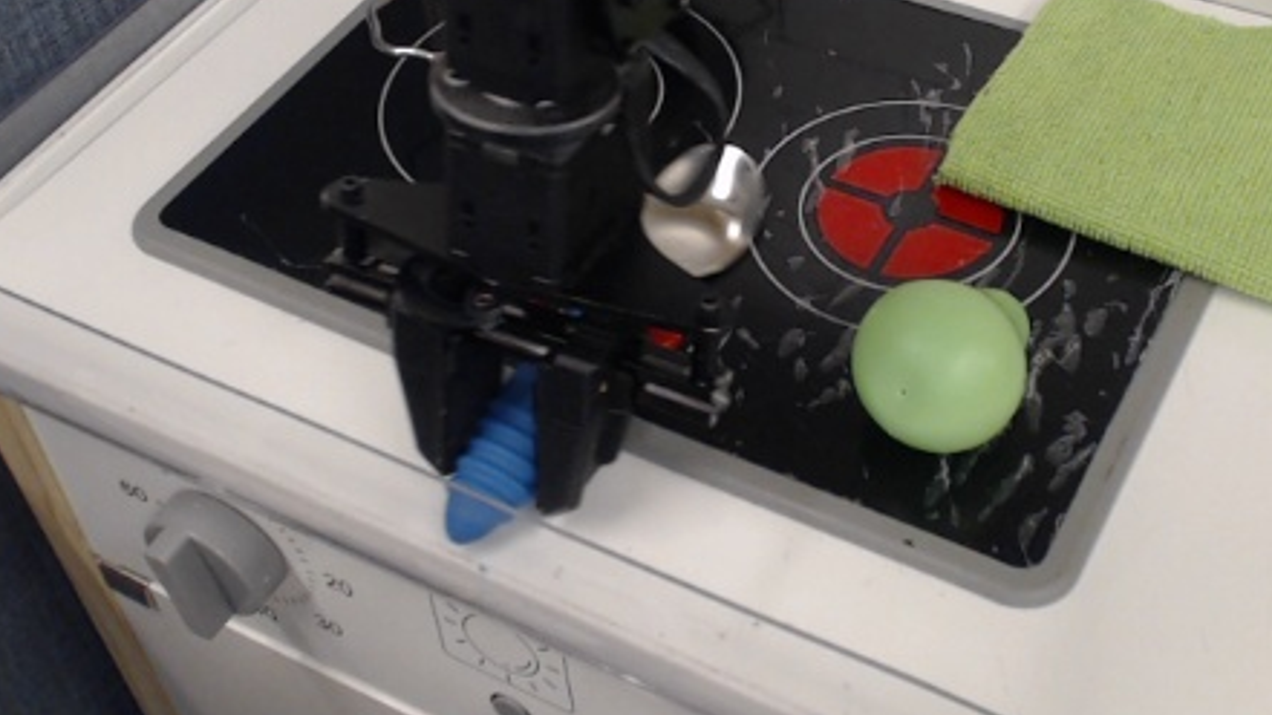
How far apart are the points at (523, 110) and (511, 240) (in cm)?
3.5
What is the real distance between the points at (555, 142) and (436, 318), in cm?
6.2
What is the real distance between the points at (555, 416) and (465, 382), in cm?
3.4
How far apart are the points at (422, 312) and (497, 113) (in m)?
0.065
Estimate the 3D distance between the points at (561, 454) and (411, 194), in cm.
7.0
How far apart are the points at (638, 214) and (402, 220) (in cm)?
5.4
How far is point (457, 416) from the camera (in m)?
0.422
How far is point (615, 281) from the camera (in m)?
0.389
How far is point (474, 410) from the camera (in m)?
0.431
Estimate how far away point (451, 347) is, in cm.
40.8
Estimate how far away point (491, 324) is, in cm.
40.5
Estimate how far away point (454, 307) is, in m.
0.405
